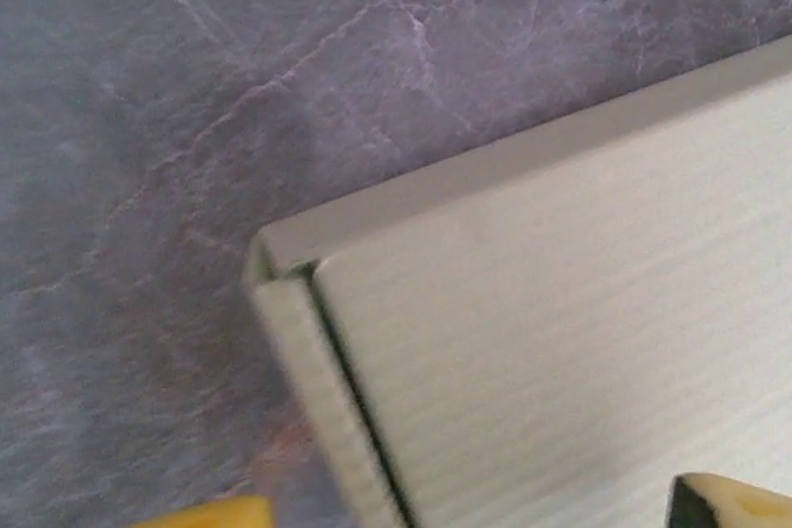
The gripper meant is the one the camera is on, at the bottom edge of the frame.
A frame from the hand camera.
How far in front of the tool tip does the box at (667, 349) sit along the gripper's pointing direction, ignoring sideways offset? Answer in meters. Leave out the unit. 0.015
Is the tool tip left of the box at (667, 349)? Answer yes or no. Yes.
